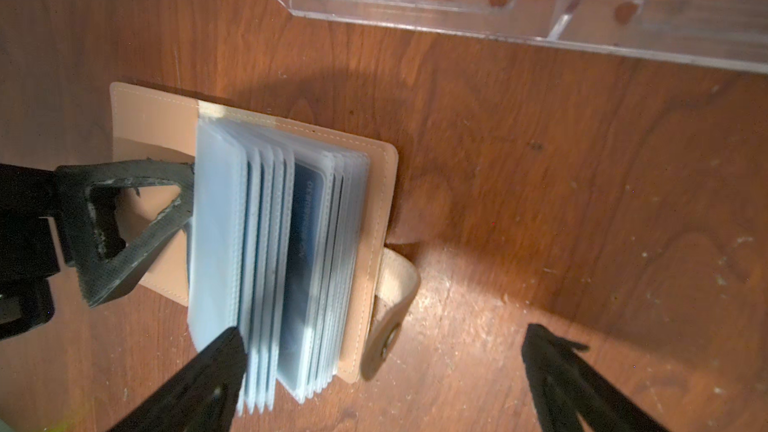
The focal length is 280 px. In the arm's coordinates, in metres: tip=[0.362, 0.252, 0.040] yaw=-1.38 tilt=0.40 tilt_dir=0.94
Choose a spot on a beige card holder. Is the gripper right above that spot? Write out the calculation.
Beige card holder: at (382, 178)
Where the gripper would land: (405, 301)
Offset right in the image ≈ -0.009 m
Offset up in the image ≈ 0.049 m
Image right, in the arm's axes = (cos(yaw), sin(yaw)) = (cos(-1.38), sin(-1.38)) = (0.190, -0.982)
Image up, in the arm's axes = (-sin(yaw), cos(yaw)) = (0.982, 0.190)
Move = offset right * image right + offset up * image up = -0.009 * (0.190, -0.982) + 0.049 * (0.982, 0.190) = (0.046, 0.018) m
Target = tip + move = (0.362, 0.252) + (0.046, 0.018) = (0.408, 0.270) m
Length of the move = sqrt(0.046^2 + 0.018^2) = 0.049 m
Lined up (within 0.02 m)? 0.049 >= 0.02, so no
